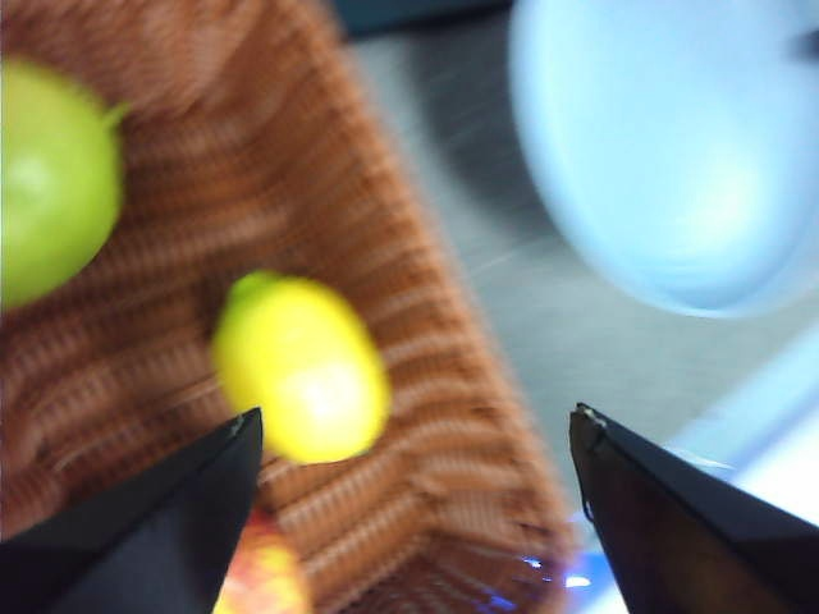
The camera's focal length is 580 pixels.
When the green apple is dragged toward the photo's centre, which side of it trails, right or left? left
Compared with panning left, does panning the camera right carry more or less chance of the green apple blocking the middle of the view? less
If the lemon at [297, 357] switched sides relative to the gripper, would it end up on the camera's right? yes
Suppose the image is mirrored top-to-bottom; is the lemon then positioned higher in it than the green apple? yes
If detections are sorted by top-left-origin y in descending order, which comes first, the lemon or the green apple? the lemon
